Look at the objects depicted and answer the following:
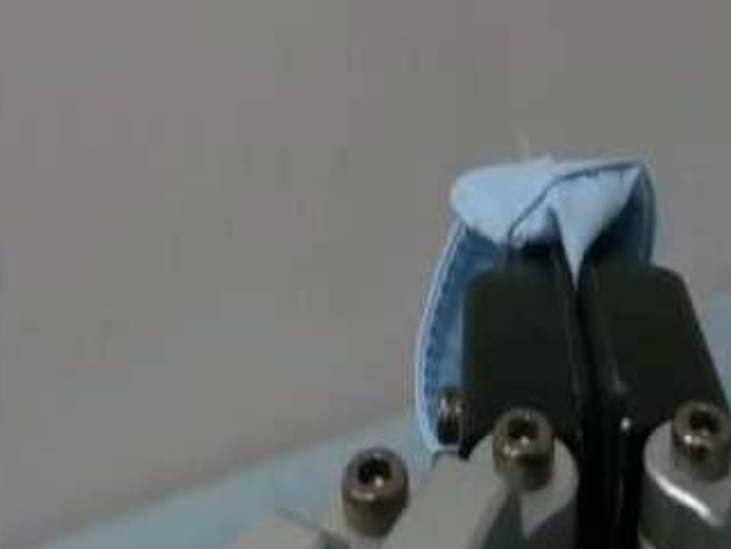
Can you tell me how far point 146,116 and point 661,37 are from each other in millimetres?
382

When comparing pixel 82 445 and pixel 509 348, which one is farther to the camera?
pixel 82 445

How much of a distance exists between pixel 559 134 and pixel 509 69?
0.179 feet

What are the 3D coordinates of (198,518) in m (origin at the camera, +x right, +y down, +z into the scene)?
(-0.116, 0.131, 0.555)

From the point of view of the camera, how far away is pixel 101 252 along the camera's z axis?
0.565 meters

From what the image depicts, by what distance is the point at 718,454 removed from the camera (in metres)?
0.087

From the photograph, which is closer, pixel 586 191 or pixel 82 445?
pixel 586 191

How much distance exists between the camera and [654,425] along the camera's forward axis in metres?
0.095

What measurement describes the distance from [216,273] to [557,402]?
0.485 meters

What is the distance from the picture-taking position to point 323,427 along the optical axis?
0.586 metres

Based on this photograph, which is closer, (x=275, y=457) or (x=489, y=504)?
(x=489, y=504)

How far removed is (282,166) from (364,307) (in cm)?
10.0

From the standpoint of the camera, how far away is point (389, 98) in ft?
1.789

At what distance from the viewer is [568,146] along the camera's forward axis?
1.807 feet

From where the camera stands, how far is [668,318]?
111mm

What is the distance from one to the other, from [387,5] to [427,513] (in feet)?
1.582

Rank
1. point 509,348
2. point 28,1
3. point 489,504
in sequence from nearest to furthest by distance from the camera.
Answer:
1. point 489,504
2. point 509,348
3. point 28,1

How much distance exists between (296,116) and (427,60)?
0.330 ft

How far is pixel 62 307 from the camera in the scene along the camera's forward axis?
0.571 meters

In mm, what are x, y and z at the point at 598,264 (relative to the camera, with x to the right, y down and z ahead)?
(41, -1, 125)

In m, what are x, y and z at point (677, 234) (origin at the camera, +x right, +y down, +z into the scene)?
(0.252, -0.024, 0.563)

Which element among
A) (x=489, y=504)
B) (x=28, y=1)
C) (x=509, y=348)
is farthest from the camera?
(x=28, y=1)

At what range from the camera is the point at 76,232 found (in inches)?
22.11
